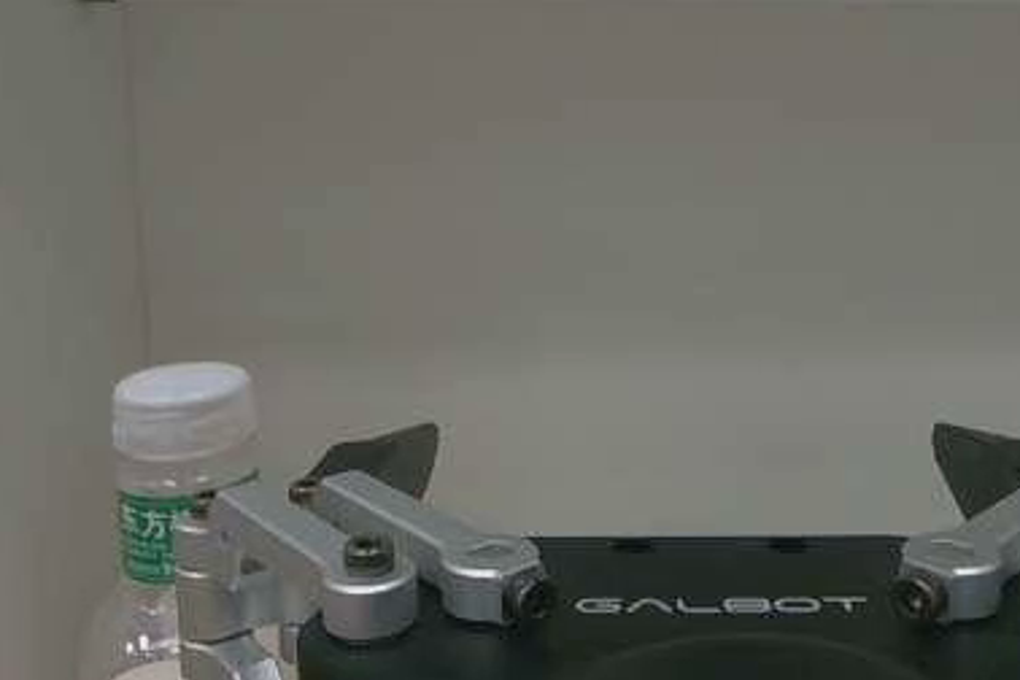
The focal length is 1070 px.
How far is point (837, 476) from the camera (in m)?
0.601
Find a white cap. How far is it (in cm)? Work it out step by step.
Pixel: (192, 408)
Edge pixels: (184, 365), (184, 460)
Apparent size = 460 - 365 = 95 px
Real size: about 3.0 cm
Depth = focal length * real size / apparent size = 1070 * 3.0 / 95 = 33.8 cm
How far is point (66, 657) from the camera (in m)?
0.443
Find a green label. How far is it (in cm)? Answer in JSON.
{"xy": [147, 516], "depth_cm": 30.6}
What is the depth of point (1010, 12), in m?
0.577
